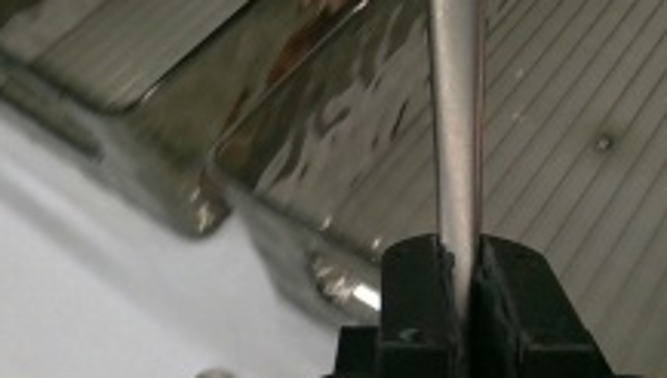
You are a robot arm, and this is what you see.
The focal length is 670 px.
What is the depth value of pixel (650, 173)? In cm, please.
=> 25.8 centimetres.
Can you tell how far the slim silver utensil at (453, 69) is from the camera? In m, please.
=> 0.100 metres or so.
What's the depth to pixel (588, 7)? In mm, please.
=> That's 318 millimetres.
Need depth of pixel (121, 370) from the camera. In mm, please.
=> About 242 millimetres from the camera.
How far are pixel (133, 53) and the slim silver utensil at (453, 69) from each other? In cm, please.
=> Approximately 27.2 centimetres.
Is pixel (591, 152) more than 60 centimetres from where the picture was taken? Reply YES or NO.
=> NO.
